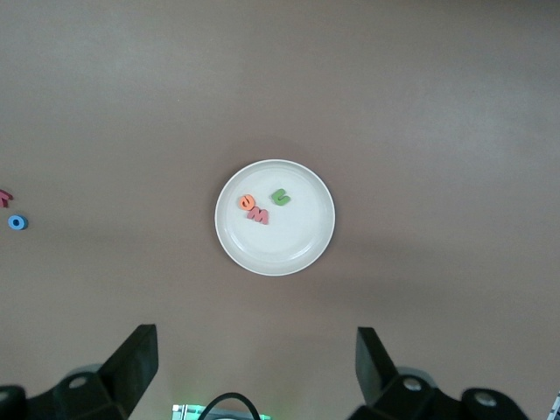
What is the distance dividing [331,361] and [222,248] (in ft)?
1.001

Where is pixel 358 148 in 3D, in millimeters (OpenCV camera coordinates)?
(127, -105, 564)

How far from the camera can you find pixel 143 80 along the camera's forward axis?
527mm

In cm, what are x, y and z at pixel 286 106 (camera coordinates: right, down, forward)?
(0.7, -16.9, 54.5)

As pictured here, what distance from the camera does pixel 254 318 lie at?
624mm

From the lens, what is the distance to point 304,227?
58.4 cm

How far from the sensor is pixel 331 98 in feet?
1.788

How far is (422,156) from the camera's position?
57.2 cm

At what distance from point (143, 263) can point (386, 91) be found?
50.3 cm

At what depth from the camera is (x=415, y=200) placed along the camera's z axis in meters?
0.588

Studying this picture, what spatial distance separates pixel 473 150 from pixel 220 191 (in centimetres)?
43.6

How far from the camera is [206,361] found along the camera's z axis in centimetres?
63.9

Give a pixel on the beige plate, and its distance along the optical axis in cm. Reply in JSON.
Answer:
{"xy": [289, 245], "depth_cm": 59.1}

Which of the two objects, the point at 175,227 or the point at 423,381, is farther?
the point at 175,227

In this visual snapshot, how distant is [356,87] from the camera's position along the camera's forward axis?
0.543 meters

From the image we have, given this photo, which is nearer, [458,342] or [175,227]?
[175,227]

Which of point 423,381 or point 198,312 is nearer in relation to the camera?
point 423,381

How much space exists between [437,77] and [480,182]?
0.196 metres
